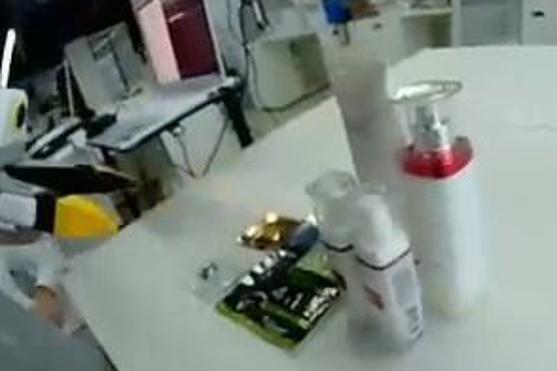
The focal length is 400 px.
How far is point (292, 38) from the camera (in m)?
3.519
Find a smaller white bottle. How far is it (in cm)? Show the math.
Pixel: (383, 247)
Endpoints: (359, 273), (413, 262)
Size in the image = √((413 − 359)² + (273 − 262)²) = 55 px
Actual size ≈ 3.3 cm
Distance from the camera = focal length × actual size / size in the image = 400 × 3.3 / 55 = 24.0 cm
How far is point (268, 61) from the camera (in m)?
3.628
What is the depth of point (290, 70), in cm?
372.3
